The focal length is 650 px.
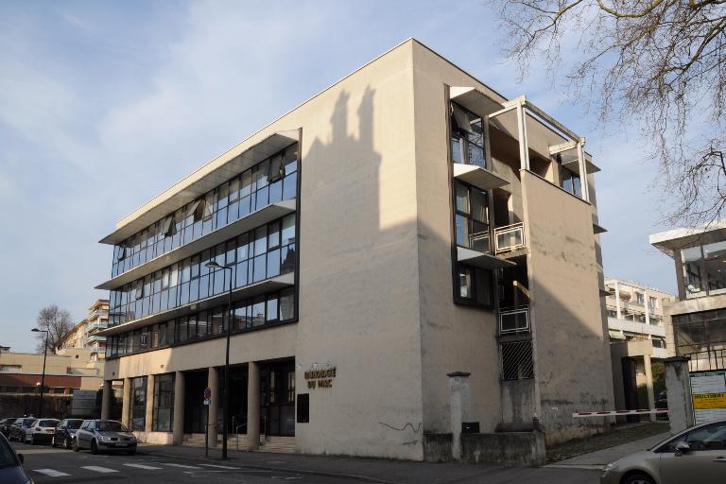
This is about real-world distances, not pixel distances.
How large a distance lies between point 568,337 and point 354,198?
9249mm

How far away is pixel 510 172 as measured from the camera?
27766mm

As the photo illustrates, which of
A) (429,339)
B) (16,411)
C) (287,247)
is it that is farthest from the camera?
(16,411)

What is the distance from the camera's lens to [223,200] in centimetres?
3231

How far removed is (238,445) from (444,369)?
12.2m

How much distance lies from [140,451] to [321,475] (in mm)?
14741

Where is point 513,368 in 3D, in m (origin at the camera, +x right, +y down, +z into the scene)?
(5.35, 4.48, 23.00)

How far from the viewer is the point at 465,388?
1862cm

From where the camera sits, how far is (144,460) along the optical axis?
22625 millimetres

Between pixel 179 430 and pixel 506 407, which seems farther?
pixel 179 430

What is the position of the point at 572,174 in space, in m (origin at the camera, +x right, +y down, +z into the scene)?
(10.02, -3.24, 31.03)

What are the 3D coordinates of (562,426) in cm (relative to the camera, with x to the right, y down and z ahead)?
(672, 621, 2178)

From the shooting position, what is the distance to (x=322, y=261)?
80.3ft

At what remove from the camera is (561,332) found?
23.2m

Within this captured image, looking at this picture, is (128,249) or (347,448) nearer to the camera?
(347,448)

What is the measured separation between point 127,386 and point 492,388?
25545mm

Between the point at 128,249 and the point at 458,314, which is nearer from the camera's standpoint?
the point at 458,314

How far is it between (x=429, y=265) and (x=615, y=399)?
14189mm

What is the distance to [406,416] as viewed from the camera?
1978 centimetres

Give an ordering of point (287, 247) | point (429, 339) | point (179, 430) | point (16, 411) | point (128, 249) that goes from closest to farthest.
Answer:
point (429, 339), point (287, 247), point (179, 430), point (128, 249), point (16, 411)

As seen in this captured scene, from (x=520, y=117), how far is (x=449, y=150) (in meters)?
3.23

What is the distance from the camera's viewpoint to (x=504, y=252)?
23.4 meters

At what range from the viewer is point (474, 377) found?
71.9 feet
